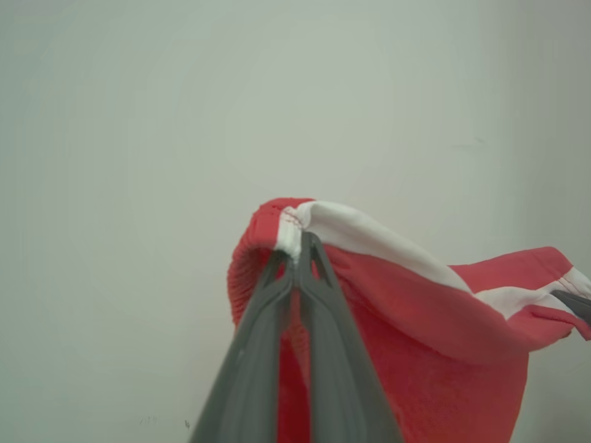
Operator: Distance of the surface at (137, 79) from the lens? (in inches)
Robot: Roughly 13.2 inches.
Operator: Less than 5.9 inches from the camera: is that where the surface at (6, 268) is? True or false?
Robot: False.
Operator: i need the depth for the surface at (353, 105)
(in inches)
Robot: The camera is 18.0 inches from the surface at (353, 105).
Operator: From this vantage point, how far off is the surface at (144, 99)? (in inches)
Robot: It's roughly 13.1 inches from the lens.
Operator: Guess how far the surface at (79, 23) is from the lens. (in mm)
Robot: It's roughly 312 millimeters from the lens.
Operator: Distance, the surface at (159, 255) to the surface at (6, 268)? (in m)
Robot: That's roughly 0.108 meters.
